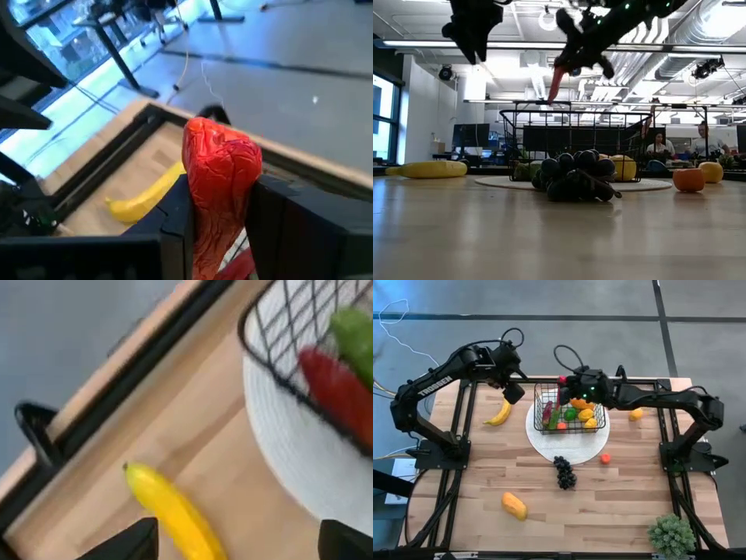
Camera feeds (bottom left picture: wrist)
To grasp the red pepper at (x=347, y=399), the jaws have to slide right.
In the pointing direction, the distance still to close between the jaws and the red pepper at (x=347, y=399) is 9.2 inches.
